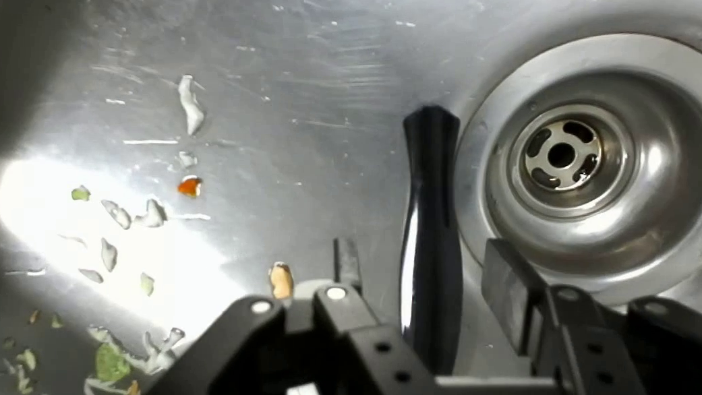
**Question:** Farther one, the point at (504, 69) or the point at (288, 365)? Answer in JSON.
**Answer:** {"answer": "point at (504, 69)"}

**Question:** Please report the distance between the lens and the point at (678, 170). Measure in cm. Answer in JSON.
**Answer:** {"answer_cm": 19.9}

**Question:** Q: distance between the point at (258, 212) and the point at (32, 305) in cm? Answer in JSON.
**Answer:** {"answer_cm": 13.0}

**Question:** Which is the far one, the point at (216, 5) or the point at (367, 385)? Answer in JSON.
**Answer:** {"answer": "point at (216, 5)"}

